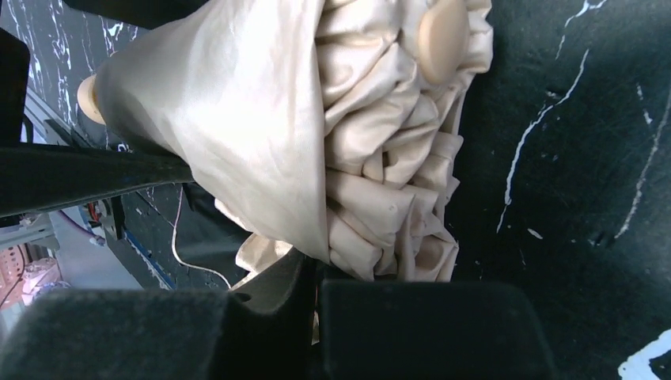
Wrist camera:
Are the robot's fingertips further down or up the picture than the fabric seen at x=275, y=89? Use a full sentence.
The robot's fingertips are further down in the picture.

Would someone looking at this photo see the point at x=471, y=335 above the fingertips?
No.

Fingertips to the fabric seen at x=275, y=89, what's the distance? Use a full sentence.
From the fingertips, the distance to the fabric seen at x=275, y=89 comes to 3.5 inches.

